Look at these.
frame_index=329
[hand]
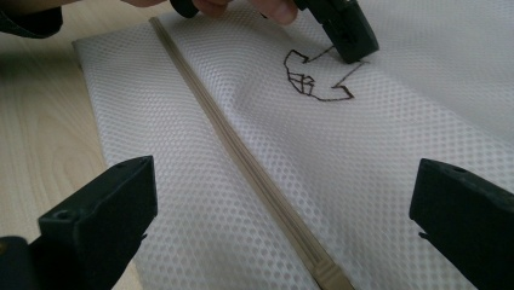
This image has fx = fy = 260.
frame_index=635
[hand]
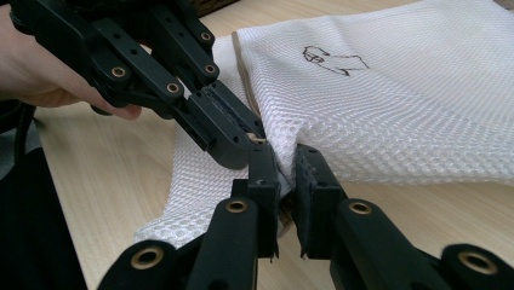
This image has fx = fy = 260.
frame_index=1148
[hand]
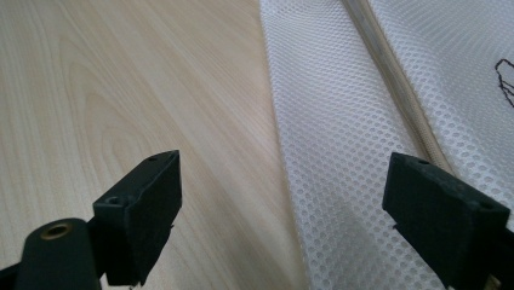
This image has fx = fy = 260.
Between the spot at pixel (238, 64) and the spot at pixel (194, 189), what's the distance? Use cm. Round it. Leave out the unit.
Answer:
10
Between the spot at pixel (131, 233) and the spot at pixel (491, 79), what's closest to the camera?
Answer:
spot at pixel (131, 233)
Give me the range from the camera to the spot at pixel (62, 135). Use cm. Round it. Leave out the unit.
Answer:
16
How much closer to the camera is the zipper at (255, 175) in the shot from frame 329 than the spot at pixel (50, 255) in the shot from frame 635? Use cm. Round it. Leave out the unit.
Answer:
9
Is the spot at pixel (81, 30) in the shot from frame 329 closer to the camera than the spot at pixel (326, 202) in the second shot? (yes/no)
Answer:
No.
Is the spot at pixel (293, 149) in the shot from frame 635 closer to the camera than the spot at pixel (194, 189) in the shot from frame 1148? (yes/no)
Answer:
Yes.
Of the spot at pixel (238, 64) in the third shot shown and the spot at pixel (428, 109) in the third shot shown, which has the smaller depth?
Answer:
spot at pixel (428, 109) in the third shot shown
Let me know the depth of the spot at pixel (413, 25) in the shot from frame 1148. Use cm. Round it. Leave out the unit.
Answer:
17
